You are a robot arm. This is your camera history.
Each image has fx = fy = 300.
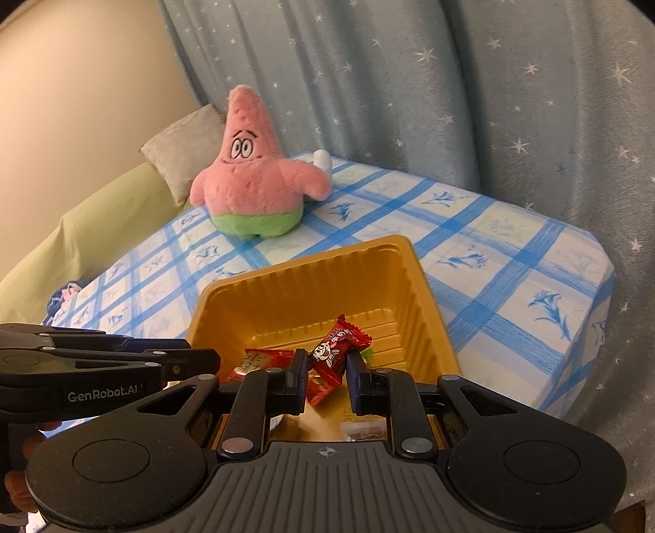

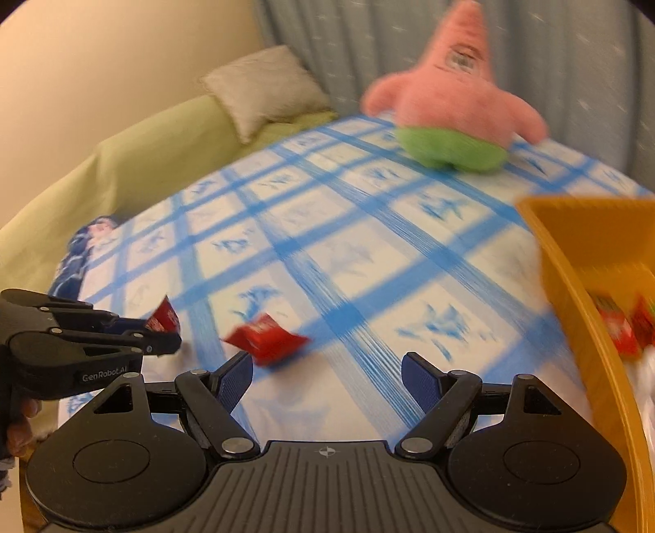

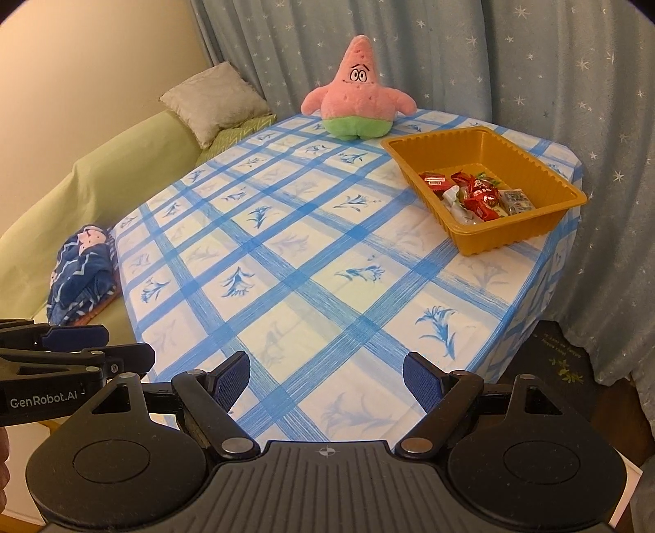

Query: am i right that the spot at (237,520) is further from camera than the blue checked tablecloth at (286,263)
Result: No.
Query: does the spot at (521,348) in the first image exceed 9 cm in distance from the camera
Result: Yes.
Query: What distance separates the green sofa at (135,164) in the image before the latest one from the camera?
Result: 102.9 cm.
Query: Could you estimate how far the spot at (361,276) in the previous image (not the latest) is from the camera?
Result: 27.1 cm.
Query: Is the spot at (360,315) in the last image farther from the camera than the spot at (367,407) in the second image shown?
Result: Yes.
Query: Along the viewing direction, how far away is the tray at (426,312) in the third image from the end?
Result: 20.3 cm.
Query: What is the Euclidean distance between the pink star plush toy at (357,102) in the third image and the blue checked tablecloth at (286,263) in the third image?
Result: 38.8 cm.
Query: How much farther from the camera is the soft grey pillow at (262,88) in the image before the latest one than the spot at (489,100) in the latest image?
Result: 43.9 cm.
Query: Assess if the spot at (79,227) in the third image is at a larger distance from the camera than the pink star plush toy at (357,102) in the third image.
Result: Yes.
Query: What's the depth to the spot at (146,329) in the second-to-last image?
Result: 19.7 cm.
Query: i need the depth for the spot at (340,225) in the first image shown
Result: 45.5 cm.
